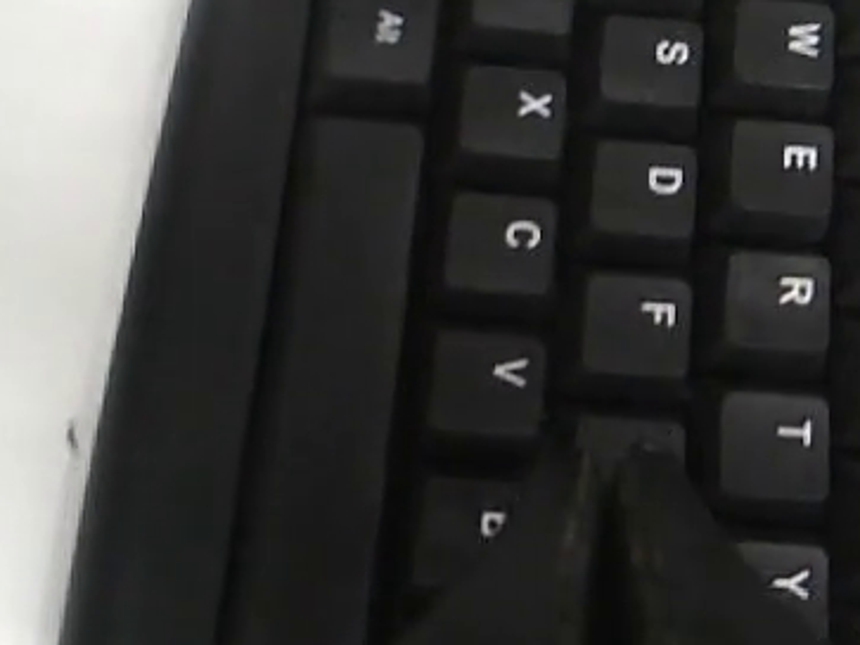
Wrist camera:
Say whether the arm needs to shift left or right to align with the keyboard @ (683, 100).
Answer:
Right for the keyboard.
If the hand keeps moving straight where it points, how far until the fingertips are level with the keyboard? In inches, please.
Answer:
About 2.5 in.
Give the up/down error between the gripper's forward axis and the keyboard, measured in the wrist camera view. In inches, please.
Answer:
That's 1.5 in up, gripper frame.
